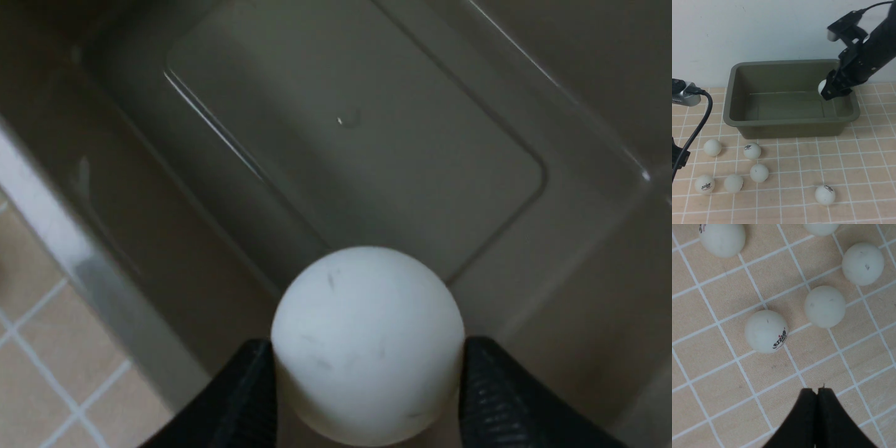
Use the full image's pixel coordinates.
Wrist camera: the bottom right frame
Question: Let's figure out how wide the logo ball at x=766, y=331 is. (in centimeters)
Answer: 3.7

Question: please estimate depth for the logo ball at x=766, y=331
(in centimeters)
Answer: 24.0

